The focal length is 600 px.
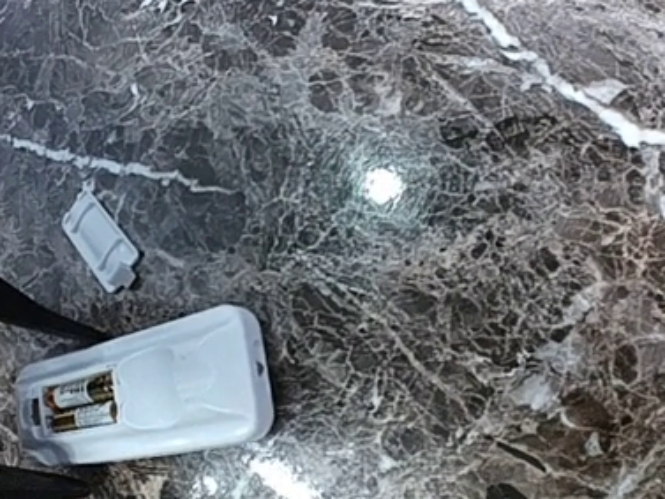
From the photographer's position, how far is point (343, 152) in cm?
21.8

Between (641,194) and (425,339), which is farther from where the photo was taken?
(425,339)

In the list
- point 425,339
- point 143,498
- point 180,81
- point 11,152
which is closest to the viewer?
point 425,339

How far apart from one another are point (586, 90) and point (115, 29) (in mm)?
241

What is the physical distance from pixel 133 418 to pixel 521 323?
141mm

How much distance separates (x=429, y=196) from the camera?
0.20 metres

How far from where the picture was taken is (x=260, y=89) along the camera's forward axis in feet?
0.79

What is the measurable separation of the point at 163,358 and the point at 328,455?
0.07m

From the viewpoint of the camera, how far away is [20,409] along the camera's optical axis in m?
0.24

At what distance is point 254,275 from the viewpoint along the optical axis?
224mm

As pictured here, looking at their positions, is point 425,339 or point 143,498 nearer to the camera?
point 425,339

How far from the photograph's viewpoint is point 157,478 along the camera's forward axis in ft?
0.74

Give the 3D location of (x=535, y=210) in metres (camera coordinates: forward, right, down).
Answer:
(0.182, 0.064, -0.011)

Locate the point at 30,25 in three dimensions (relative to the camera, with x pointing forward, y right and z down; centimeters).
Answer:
(34.4, -19.6, -14.9)

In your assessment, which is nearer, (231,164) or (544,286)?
(544,286)

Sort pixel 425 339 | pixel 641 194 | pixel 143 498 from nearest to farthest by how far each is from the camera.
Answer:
pixel 641 194, pixel 425 339, pixel 143 498

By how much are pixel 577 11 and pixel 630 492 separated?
15.3cm

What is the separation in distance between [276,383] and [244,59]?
0.14 m

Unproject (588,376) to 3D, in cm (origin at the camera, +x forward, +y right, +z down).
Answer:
(16.5, 7.6, 3.7)

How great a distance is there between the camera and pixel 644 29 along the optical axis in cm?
17.5

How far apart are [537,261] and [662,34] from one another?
0.09 metres

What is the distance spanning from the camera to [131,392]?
0.21m

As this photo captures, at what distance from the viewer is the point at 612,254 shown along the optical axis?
6.65 inches
